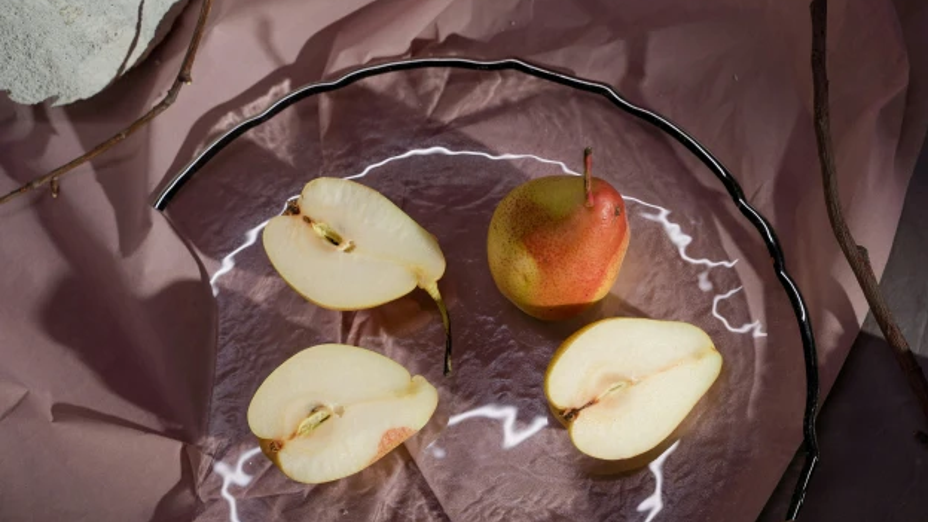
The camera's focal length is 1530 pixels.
How wide does the hand have to open to take the fruit slice on plate @ 354,250 in cm? Roughly 5.5 centimeters.
How broad is the whole pear in cm? Roughly 6.3 centimeters.
Next: overall length of the fruit slice on plate @ 354,250. In cm, please. Roughly 8.6 centimeters.
